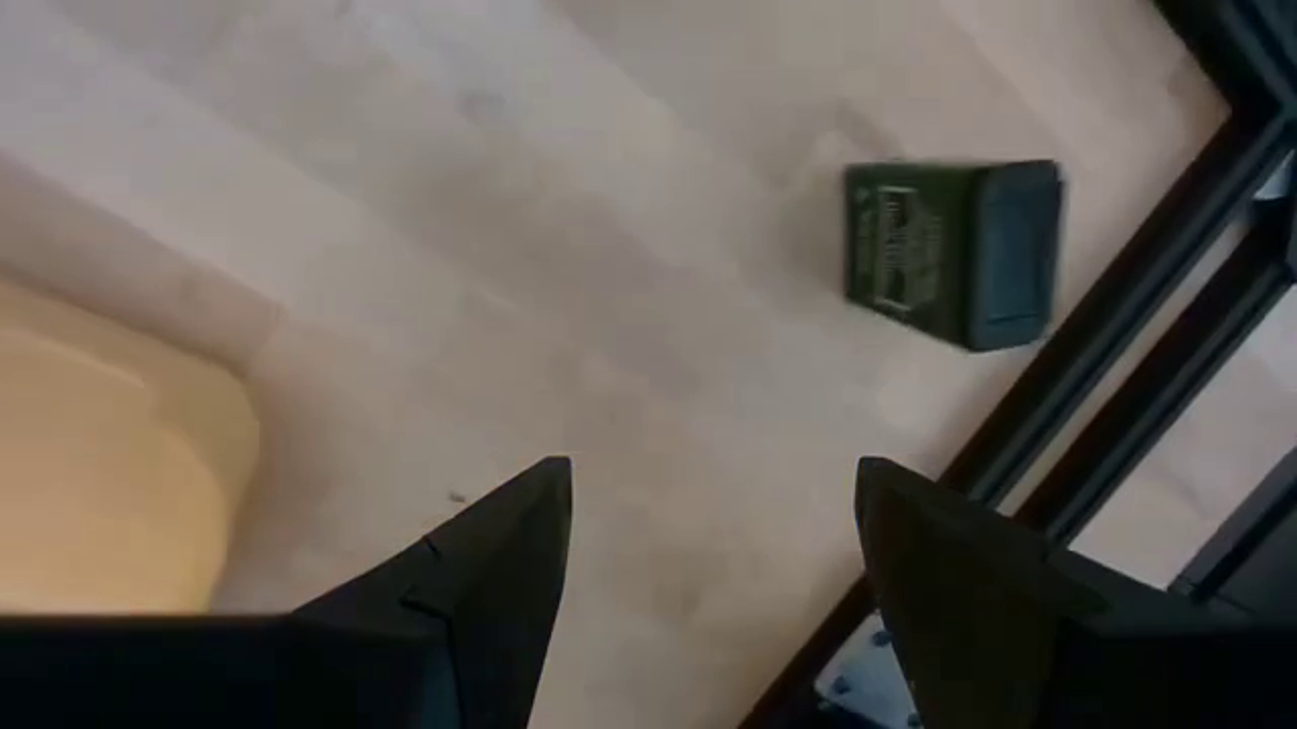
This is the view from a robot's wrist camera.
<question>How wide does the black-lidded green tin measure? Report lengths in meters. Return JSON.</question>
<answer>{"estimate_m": 0.055}</answer>
